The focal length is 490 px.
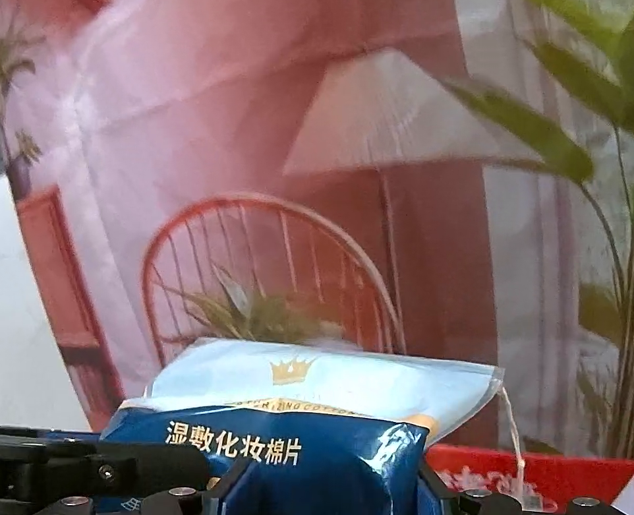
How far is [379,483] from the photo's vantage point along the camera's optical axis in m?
0.115

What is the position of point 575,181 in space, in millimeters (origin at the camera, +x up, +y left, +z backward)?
(86, -251, -438)

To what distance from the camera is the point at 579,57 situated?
0.402 m

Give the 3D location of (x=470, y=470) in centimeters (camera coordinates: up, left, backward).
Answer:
(-15.6, -11.6, -33.1)

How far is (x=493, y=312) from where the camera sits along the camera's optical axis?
20.29 inches

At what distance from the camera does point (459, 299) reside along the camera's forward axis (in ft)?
1.734

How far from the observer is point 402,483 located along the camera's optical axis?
0.115 m

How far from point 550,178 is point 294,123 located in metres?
0.283

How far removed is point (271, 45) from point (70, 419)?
1.048m

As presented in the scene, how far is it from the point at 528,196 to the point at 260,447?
1.373 ft

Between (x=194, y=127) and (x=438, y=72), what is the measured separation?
314 mm

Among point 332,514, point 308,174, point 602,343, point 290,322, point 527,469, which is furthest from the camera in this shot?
point 290,322

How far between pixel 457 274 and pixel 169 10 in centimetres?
49.8

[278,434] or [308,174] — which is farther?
[308,174]

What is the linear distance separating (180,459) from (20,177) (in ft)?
2.926

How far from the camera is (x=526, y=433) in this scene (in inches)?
21.11

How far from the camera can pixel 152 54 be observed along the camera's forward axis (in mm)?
613

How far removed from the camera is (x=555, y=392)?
0.506m

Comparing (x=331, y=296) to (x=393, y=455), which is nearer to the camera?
(x=393, y=455)

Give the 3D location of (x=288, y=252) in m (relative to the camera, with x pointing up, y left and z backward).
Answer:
(0.007, 0.034, -0.604)

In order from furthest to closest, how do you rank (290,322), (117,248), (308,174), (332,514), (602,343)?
(117,248) > (290,322) > (308,174) > (602,343) > (332,514)

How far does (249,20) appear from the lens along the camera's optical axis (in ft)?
1.771

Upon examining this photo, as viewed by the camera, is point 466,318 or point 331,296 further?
point 331,296
